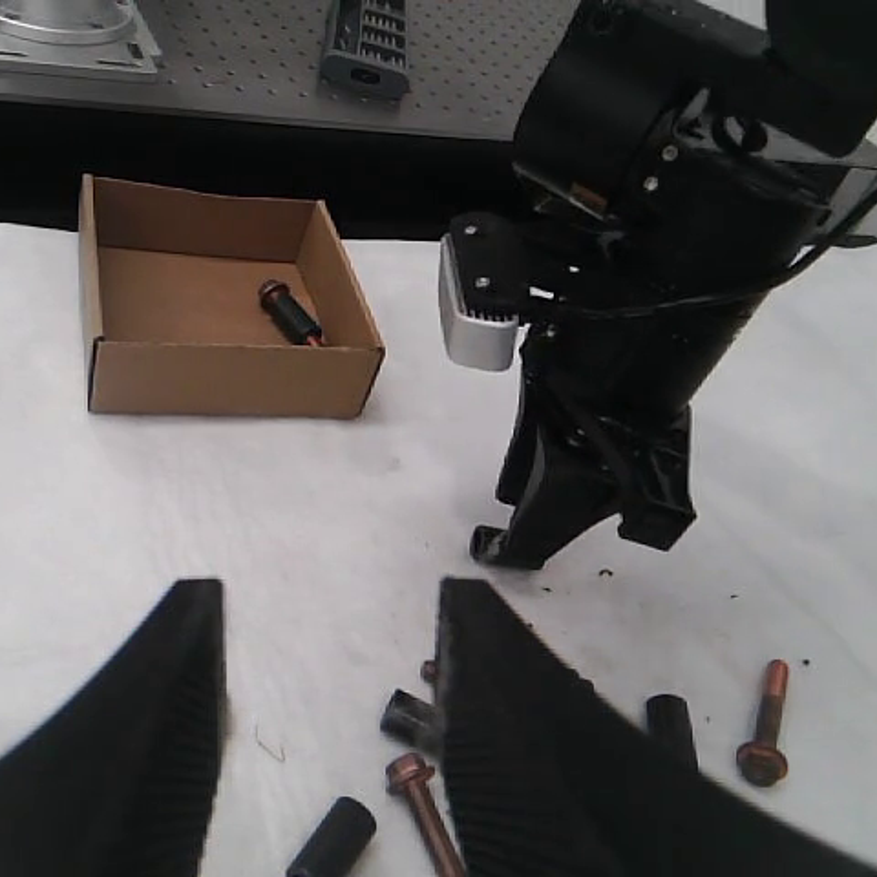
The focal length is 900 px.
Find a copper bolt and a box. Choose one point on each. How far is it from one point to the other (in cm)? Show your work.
Copper bolt: pixel (408, 775), depth ≈ 34.6 cm
Box: pixel (172, 318), depth ≈ 52.9 cm
Difference across the image ≈ 22.6 cm
Depth difference = 52.9 − 34.6 = 18.3 cm
Distance = √(difference across the image² + depth difference²) = √(22.6² + 18.3²) = 29.1 cm
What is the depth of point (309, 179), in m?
0.679
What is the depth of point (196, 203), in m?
0.555
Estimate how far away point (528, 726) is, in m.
0.081
